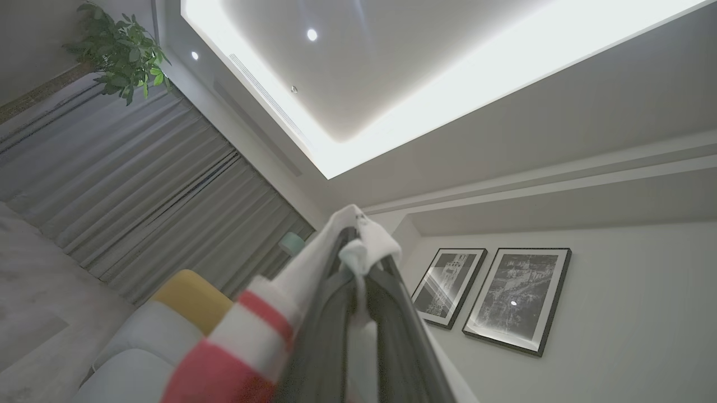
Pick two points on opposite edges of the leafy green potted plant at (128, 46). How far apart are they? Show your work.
Physical size ≈ 59.5 cm
Opposite edges: (96, 73), (147, 31)
Apparent size = √((147 - 96)² + (73 - 31)²) = 66 px
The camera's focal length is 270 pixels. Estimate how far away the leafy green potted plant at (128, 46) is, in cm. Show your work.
Depth = focal length · physical size / apparent size = 270 · 59.5 / 66 = 243.4 cm
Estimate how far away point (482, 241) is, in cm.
195.4
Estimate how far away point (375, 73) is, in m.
2.095
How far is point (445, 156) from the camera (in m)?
2.043
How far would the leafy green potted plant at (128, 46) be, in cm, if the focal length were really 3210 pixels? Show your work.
Depth = focal length · physical size / apparent size = 3210 · 59.5 / 66 = 2893.9 cm
